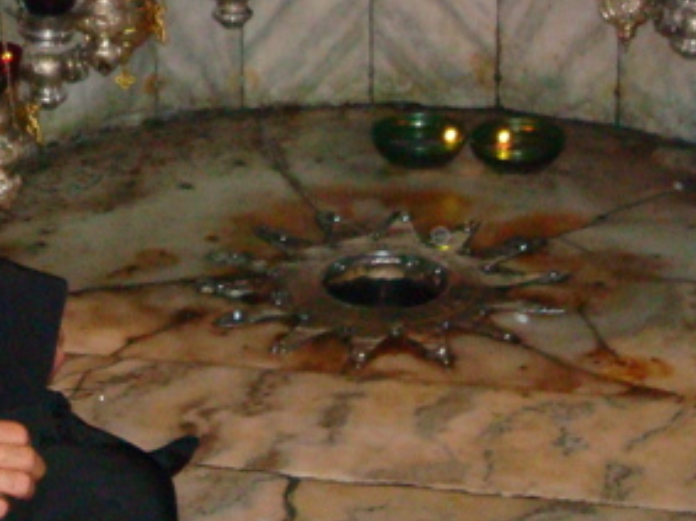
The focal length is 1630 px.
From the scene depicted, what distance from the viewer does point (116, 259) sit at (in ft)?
12.5

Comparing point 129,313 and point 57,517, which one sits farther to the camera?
point 129,313

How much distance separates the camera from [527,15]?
465cm

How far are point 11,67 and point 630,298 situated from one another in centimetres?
147

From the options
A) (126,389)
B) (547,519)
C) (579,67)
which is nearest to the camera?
(547,519)

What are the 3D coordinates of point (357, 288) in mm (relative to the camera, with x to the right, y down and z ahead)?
(22, 62, 3653)

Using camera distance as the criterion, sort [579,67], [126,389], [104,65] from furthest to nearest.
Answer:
[579,67] > [104,65] > [126,389]

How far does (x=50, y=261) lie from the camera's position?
3.81 m

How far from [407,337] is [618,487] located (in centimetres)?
72

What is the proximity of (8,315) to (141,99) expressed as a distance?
250cm

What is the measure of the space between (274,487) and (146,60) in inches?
87.1

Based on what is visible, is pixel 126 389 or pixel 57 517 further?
pixel 126 389

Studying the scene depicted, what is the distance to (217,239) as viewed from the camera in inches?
154

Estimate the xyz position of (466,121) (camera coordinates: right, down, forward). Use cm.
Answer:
(34, -40, 467)

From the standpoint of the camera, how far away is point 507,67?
15.5ft

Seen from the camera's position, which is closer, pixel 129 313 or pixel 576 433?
pixel 576 433

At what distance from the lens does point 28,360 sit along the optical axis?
90.6 inches

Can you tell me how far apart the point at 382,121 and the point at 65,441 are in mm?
2326

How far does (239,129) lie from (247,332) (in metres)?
1.37

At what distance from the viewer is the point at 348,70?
483cm

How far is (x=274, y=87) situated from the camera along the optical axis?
15.8 feet

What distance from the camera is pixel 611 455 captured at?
2.85 meters

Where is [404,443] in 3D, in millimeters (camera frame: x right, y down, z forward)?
(100, 321, 2898)
